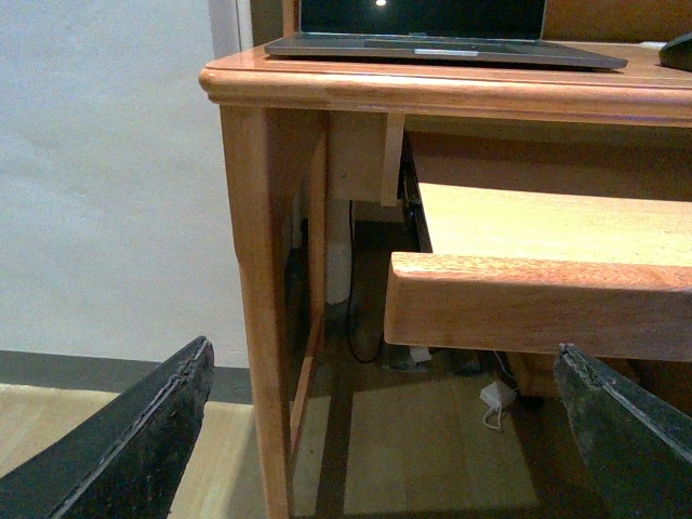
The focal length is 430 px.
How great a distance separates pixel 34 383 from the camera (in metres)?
0.981

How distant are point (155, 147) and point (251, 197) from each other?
0.376 metres

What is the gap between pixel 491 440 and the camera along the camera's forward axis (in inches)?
38.64

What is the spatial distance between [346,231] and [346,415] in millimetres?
441

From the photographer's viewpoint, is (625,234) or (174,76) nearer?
(625,234)

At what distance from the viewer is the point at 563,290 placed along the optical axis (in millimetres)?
187

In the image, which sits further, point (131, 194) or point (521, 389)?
point (521, 389)

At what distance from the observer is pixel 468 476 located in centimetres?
89.5

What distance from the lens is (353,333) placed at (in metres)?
1.304

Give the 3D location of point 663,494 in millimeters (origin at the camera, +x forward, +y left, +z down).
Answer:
(71, -52, 38)

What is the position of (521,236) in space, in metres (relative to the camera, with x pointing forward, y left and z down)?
(0.259, -0.106, -0.018)

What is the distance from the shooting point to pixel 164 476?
0.079 metres

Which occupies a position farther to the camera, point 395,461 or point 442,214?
point 395,461

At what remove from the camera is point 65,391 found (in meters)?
1.008

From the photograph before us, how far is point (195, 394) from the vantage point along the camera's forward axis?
0.290 ft

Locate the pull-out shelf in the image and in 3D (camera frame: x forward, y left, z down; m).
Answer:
(541, 303), at (0.192, -0.088, 0.017)

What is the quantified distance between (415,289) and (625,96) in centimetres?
20.6

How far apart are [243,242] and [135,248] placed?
450 mm
